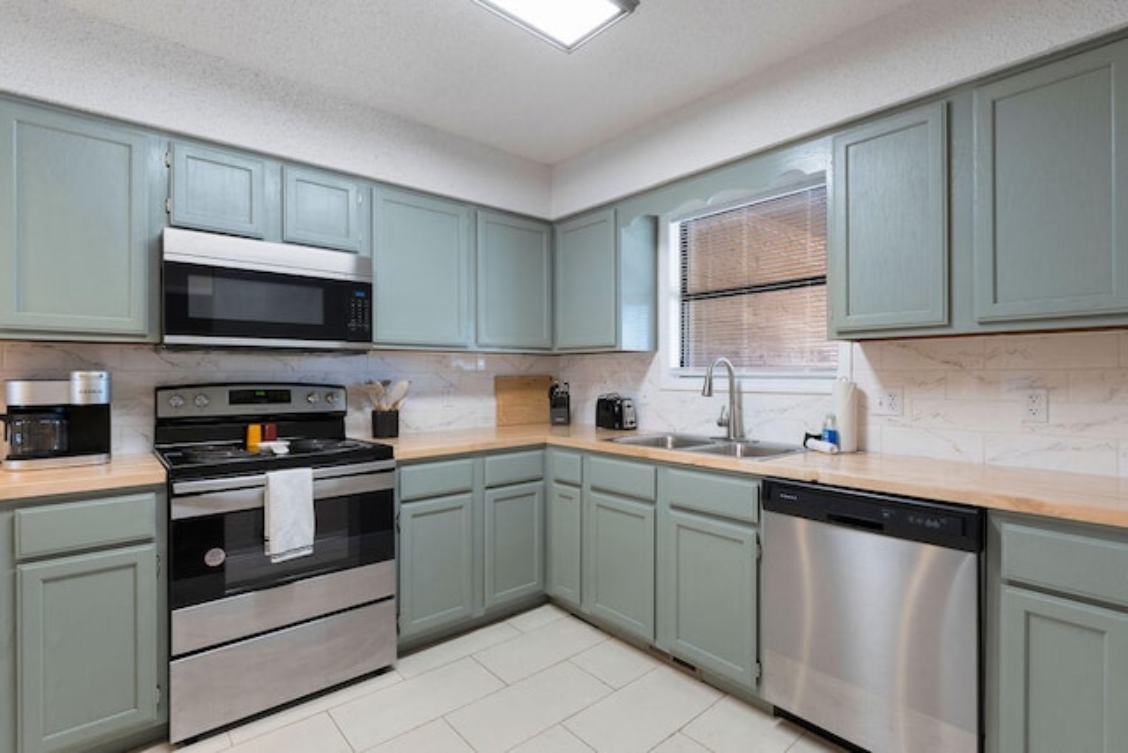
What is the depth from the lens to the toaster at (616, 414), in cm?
321.9
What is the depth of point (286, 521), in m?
2.098
